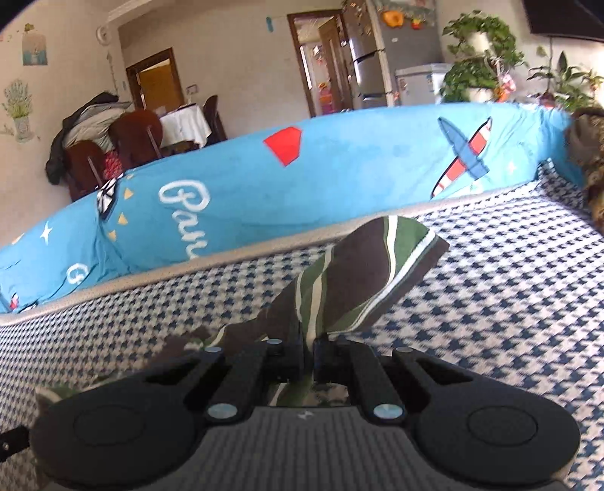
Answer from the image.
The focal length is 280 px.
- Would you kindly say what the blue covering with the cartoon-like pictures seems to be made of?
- It seems to be made of soft fabric.
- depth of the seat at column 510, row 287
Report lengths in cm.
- 24.3 centimeters
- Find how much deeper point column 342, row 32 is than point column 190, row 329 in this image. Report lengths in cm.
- 275.5 centimeters
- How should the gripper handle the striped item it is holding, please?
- Keep a gentle but firm hold and lift it slowly so it doesn't slip or snag.
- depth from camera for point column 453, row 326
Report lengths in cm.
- 23.2 centimeters
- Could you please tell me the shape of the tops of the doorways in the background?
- Straight and rectangular
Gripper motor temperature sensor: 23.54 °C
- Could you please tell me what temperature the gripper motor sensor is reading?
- The gripper motor temperature sensor reads 23.54 °C.
